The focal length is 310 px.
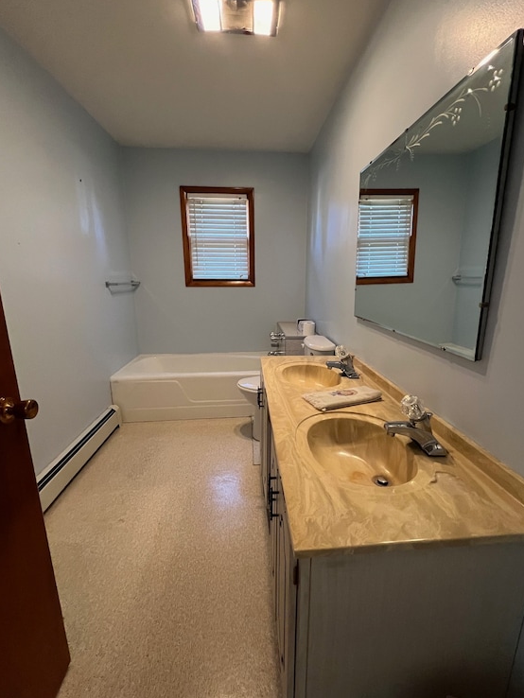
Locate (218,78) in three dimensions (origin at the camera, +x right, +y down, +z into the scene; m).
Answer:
(-0.28, -1.78, 2.09)

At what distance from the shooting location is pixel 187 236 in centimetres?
357

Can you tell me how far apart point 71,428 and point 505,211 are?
2.69 m

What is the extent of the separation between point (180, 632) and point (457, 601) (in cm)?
108

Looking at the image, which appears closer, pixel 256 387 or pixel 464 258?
pixel 464 258

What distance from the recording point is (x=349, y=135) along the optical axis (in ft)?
6.39

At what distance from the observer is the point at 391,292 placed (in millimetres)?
1408

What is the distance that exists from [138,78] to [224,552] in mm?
2958

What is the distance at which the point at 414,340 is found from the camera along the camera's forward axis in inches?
46.9

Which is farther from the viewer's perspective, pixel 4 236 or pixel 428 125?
pixel 4 236

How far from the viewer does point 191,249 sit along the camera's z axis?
362cm

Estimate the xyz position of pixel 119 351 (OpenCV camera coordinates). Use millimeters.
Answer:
(-1435, 31, 3233)

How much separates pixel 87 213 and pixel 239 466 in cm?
238

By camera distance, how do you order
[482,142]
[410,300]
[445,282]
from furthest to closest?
[410,300] → [445,282] → [482,142]

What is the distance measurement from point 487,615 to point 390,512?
363mm

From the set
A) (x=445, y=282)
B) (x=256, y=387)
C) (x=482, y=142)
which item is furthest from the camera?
(x=256, y=387)

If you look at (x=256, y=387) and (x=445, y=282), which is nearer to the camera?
(x=445, y=282)

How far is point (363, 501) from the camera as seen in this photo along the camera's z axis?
0.71m

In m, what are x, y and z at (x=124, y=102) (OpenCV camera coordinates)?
(-1.04, -1.87, 2.45)

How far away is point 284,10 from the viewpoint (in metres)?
1.54

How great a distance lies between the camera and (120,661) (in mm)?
1136

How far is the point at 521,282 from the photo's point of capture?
0.72 meters

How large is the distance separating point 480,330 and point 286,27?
1.87 meters
